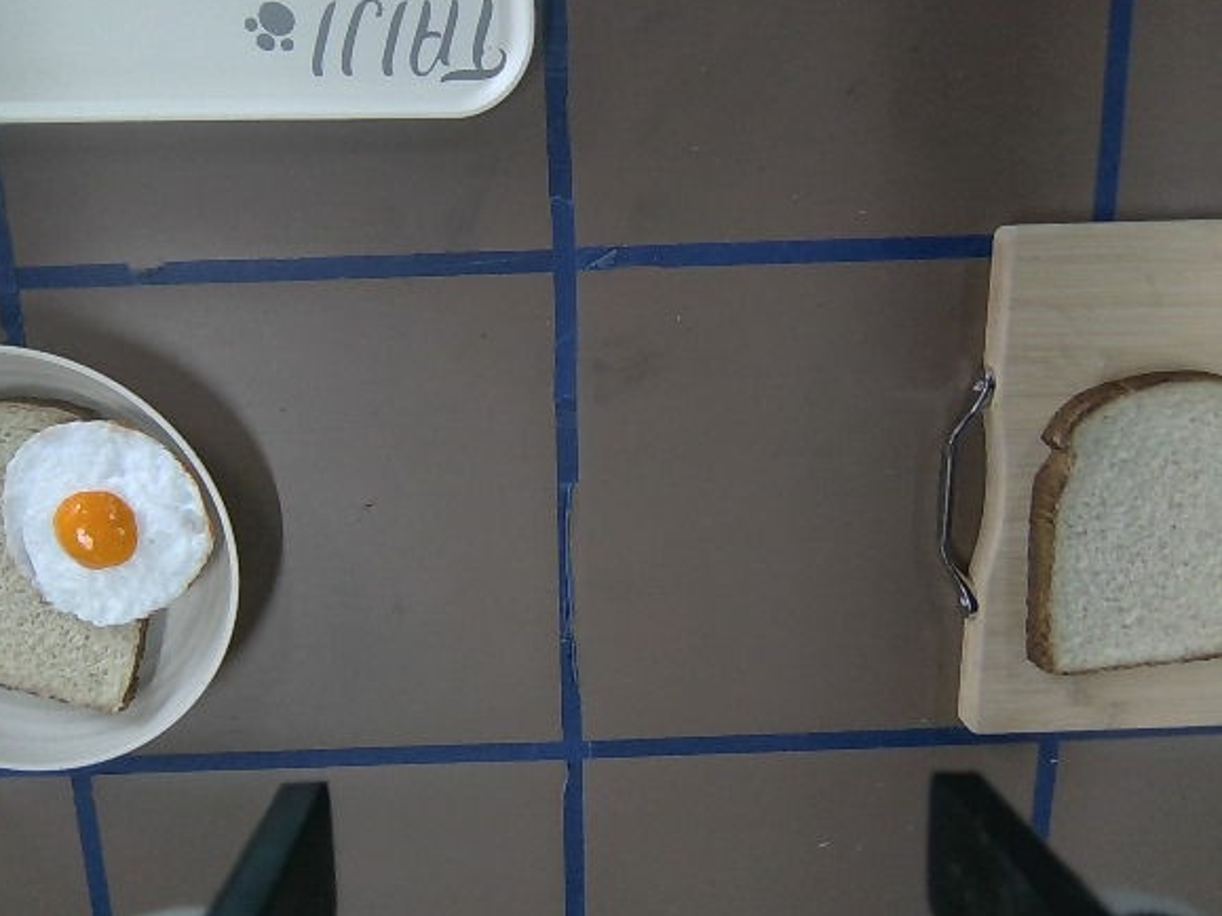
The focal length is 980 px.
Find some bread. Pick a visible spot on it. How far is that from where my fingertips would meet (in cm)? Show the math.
Where the fingertips would meet: pixel (623, 798), depth ≈ 16.0 cm
Bread: pixel (1125, 503), depth ≈ 43.0 cm
Ahead = object depth - fingertip depth = 43.0 - 16.0 = 27.0 cm
Right of the fingertips ≈ 24.0 cm
Down from the fingertips ≈ -3.2 cm
Distance = √(ahead² + right² + down²) = √(27.0² + 24.0² + (-3.2)²) = 36.3 cm
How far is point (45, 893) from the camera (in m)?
0.50
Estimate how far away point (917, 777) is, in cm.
48.5
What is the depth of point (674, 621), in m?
0.47
